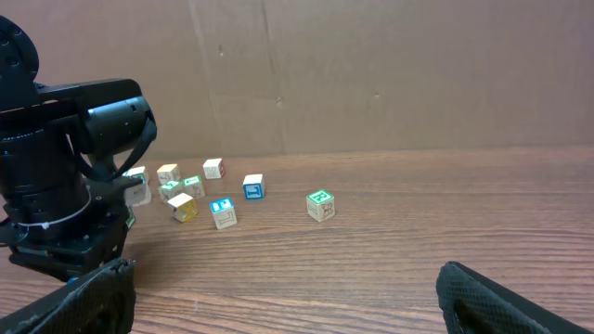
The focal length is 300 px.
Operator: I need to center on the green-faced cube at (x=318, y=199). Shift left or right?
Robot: My answer: right.
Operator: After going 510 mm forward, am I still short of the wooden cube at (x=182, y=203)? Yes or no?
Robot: no
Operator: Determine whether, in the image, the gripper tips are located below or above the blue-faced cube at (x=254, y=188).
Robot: In the image, the gripper tips are below the blue-faced cube at (x=254, y=188).
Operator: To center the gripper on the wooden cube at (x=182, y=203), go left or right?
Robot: It's left for the wooden cube at (x=182, y=203).
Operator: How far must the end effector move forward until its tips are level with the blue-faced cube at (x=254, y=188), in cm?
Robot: Looks like 35.8 cm.
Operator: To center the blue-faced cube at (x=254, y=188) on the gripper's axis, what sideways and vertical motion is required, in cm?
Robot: The sideways and vertical offset from the gripper's axis to the blue-faced cube at (x=254, y=188) is 6.7 cm to the left and 16.6 cm down.
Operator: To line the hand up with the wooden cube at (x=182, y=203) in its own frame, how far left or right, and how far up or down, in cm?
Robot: The alignment correction needed for the wooden cube at (x=182, y=203) in the end effector's frame is 17.2 cm to the left and 17.0 cm down.
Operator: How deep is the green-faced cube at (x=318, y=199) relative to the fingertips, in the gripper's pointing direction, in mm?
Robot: It's 289 mm.
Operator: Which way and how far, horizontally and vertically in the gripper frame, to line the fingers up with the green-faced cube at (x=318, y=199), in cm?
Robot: The gripper should go 3.2 cm to the right and 14.5 cm down.
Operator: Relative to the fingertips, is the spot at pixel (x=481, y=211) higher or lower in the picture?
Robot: The spot at pixel (x=481, y=211) is higher in the picture.
